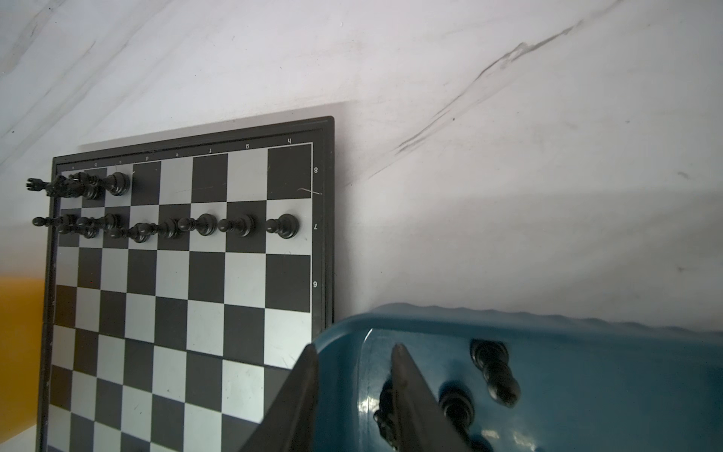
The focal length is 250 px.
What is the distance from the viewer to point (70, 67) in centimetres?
30.2

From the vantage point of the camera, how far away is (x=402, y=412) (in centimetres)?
7.4

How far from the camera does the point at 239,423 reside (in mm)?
179

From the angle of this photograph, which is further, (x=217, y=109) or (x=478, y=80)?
(x=217, y=109)

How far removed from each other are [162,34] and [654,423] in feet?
1.48

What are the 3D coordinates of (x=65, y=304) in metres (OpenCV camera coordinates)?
(-0.280, 0.084, 0.248)

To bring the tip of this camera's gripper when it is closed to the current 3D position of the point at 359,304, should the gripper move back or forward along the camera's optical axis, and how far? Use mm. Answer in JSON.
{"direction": "forward", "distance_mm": 83}

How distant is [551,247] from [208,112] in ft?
0.91

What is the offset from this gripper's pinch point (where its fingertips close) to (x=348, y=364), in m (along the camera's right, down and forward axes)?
(-0.001, 0.042, 0.072)

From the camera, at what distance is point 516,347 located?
0.472 ft

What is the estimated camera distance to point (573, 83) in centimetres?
14.5

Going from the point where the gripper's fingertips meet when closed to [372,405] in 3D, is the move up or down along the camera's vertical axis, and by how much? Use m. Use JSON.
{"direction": "down", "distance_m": 0.068}

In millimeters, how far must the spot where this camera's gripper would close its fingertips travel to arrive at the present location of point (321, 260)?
77

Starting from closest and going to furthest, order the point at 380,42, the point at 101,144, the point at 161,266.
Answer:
1. the point at 380,42
2. the point at 161,266
3. the point at 101,144

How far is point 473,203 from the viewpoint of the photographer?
0.519ft

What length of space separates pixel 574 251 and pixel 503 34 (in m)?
0.13

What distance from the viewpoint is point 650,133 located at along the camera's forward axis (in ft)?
0.44

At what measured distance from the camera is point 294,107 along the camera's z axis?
202 mm

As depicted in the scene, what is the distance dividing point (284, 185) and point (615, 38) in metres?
0.21

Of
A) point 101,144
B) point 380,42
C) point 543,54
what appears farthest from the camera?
point 101,144

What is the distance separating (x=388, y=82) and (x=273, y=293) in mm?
160

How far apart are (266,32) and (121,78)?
185 mm

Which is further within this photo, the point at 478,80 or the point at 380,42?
the point at 380,42

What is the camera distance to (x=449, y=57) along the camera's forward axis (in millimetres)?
167

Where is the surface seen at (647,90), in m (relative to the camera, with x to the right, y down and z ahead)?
(0.158, -0.061, 0.135)

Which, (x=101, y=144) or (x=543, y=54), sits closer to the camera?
(x=543, y=54)

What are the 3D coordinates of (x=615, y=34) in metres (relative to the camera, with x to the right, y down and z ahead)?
(0.147, -0.093, 0.140)
